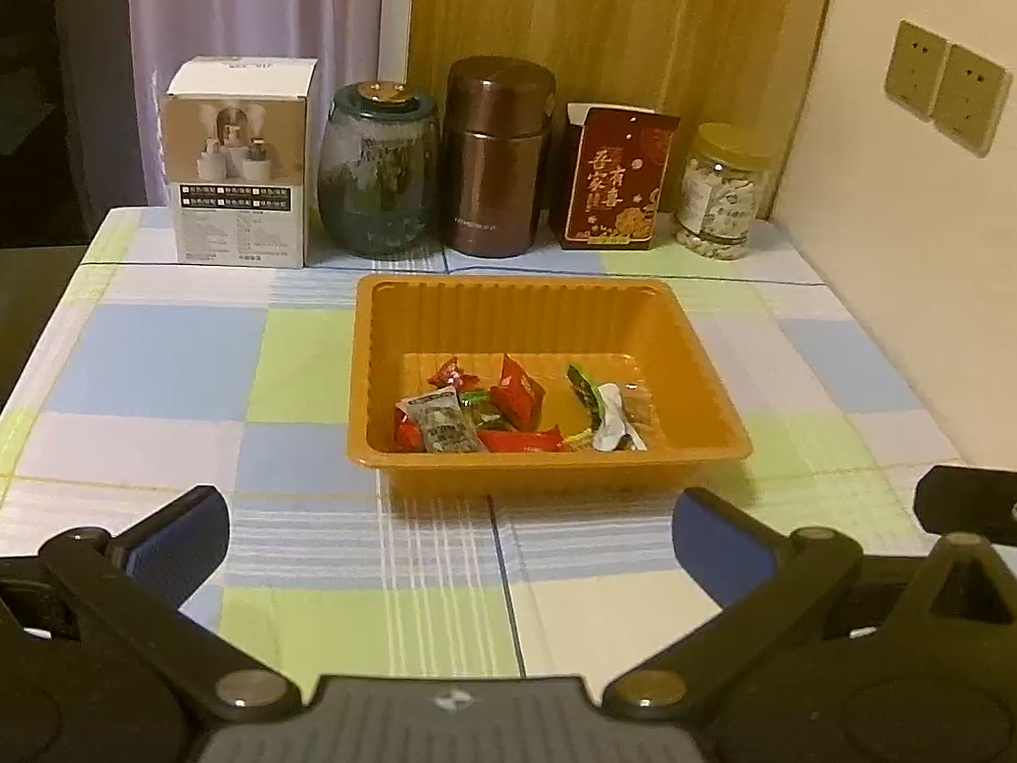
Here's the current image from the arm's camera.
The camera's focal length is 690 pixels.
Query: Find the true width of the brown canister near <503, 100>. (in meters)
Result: It measures about 0.099 meters.
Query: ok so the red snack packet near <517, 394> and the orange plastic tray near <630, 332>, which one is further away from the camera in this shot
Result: The orange plastic tray is further.
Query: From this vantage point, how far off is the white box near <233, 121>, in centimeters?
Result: It's roughly 57.4 centimeters from the lens.
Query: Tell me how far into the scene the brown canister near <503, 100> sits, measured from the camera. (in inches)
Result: The depth is 24.9 inches.
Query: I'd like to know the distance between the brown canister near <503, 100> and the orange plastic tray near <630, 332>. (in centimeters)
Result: Roughly 25.0 centimeters in a straight line.
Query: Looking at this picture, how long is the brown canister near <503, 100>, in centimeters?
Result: 20.9 centimeters end to end.
